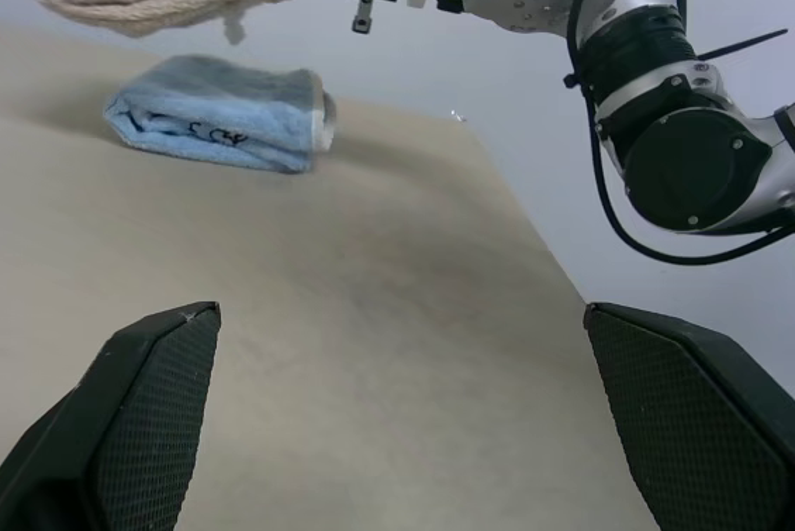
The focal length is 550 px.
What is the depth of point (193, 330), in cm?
9.0
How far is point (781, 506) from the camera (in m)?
0.06
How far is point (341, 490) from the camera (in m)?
0.18
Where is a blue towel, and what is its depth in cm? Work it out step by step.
Position in the image: (220, 111)
Endpoints: (113, 97), (334, 126)
Span in pixels = sqrt((334 - 113)^2 + (126 - 97)^2) = 223 px
Physical span ≈ 16.4 cm
Distance = focal length * physical span / span in pixels = 550 * 16.4 / 223 = 40.4 cm
